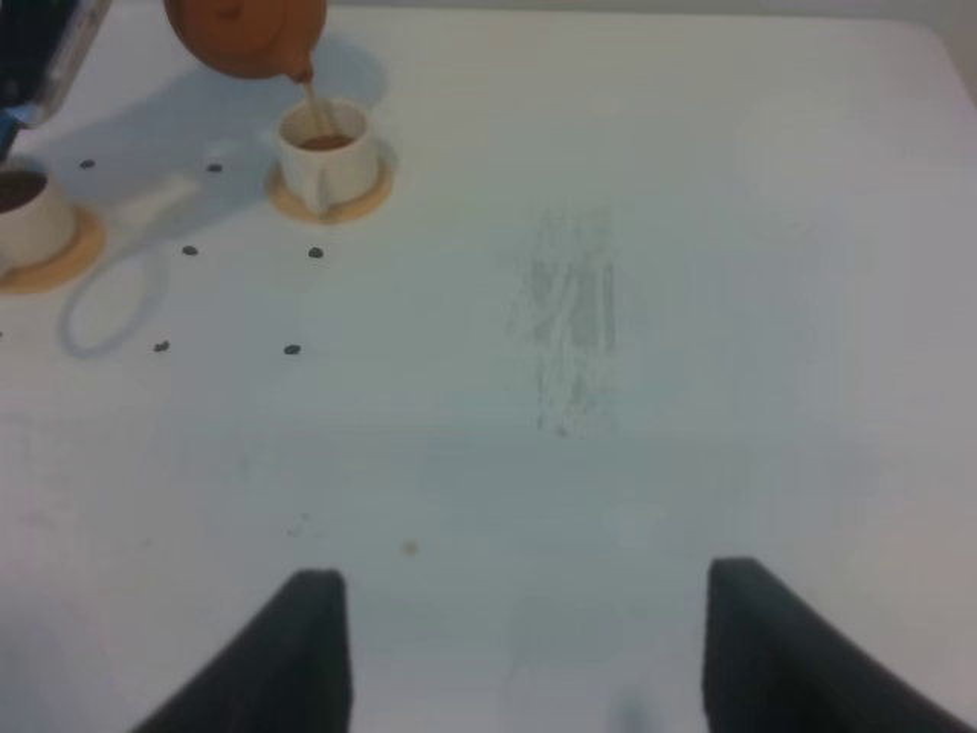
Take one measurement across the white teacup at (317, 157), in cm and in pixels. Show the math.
True size ≈ 5.3 cm
Endpoints: (282, 163), (377, 148)
Size in the image = √((377 - 282)² + (163 - 148)²) = 96 px
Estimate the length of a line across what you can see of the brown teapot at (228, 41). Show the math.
True size ≈ 6.3 cm
Endpoints: (180, 41), (316, 41)
Size in the image = 316 - 180 = 136 px
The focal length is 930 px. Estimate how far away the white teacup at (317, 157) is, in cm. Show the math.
Distance = focal length · true size / size in the image = 930 · 5.3 / 96 = 51.3 cm
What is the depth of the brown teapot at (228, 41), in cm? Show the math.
Distance = focal length · true size / size in the image = 930 · 6.3 / 136 = 43.1 cm
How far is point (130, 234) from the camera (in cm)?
52.8
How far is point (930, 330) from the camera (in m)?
0.476
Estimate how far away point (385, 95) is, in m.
0.618
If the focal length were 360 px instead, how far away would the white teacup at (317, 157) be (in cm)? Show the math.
Distance = focal length · true size / size in the image = 360 · 5.3 / 96 = 19.9 cm
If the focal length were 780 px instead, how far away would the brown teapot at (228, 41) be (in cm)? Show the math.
Distance = focal length · true size / size in the image = 780 · 6.3 / 136 = 36.1 cm
